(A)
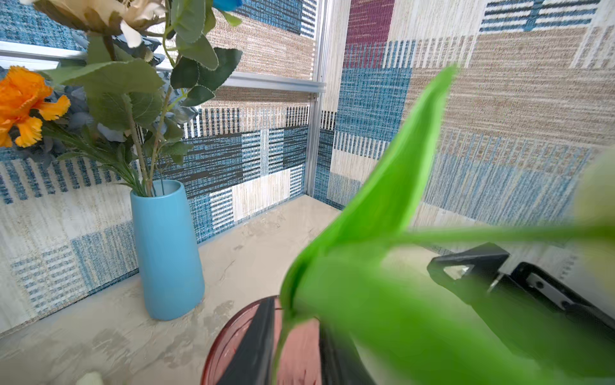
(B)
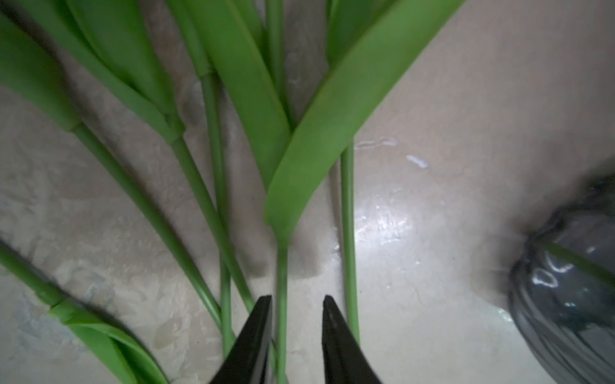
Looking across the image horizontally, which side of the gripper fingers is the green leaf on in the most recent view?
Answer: Left.
